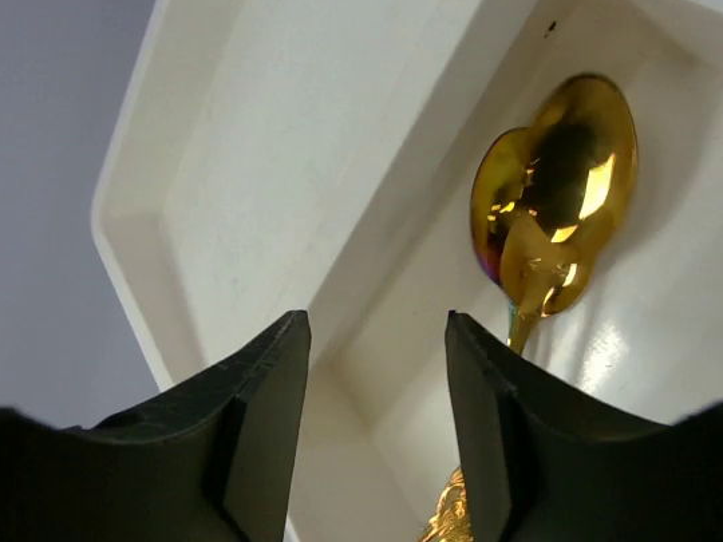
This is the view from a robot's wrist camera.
- Along the viewing direction, how far away is pixel x=332, y=453?
(A) 26 cm
(B) 16 cm
(C) 10 cm
(D) 42 cm
- A
- Give me the direct distance from pixel x=332, y=453 to pixel x=500, y=450.
(A) 36 cm
(B) 19 cm
(C) 10 cm
- B
- How much more remote from the camera is pixel x=396, y=345 than pixel x=500, y=450?
(A) 35 cm
(B) 19 cm
- B
- Can you tell how far pixel x=414, y=76 is from the camera?
(A) 16 cm
(B) 33 cm
- A
- Depth of pixel x=118, y=30 from the viewer?
(A) 128 cm
(B) 38 cm
(C) 21 cm
(D) 70 cm
- B
- What's the distance to pixel x=230, y=293 from the camera position?
(A) 45 cm
(B) 77 cm
(C) 15 cm
(D) 26 cm
- D
- Estimate depth: pixel x=155, y=324.
(A) 28 cm
(B) 60 cm
- A
